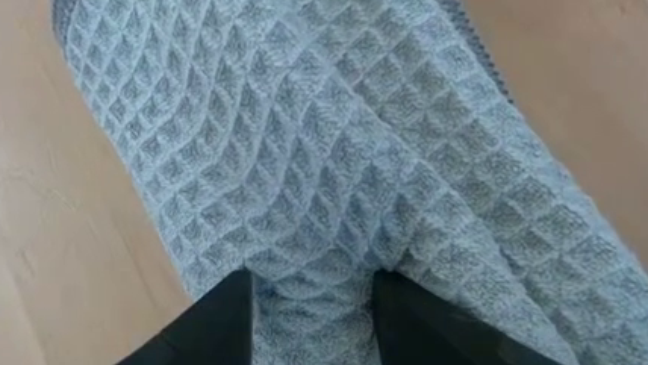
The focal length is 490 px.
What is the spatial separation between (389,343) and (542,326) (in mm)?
28

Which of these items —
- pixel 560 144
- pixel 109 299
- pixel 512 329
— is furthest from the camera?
pixel 109 299

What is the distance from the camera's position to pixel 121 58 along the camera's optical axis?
12.9 cm

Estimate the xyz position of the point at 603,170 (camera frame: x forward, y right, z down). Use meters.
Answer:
(0.102, 0.055, -0.002)

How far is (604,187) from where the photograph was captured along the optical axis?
0.10 meters

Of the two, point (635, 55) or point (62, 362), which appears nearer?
point (635, 55)

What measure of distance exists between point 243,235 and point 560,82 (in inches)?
2.94

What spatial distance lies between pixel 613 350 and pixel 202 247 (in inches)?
3.36

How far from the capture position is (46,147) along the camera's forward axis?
151mm

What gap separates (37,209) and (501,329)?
0.458 ft

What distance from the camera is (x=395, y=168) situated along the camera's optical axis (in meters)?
0.10

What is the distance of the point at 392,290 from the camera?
0.312ft

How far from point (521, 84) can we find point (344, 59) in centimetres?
3.8

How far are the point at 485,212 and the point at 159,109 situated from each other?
8.2 centimetres

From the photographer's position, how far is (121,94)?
0.13m

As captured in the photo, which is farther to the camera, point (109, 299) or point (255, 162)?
point (109, 299)

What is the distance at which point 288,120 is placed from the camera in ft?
0.35

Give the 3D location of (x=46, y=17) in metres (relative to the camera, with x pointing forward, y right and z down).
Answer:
(0.159, -0.094, -0.056)

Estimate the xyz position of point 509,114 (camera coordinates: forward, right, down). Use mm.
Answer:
(100, 36, -13)

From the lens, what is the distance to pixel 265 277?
4.27 inches

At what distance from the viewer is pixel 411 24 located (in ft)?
0.35

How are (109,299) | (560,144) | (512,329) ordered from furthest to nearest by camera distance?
(109,299)
(560,144)
(512,329)
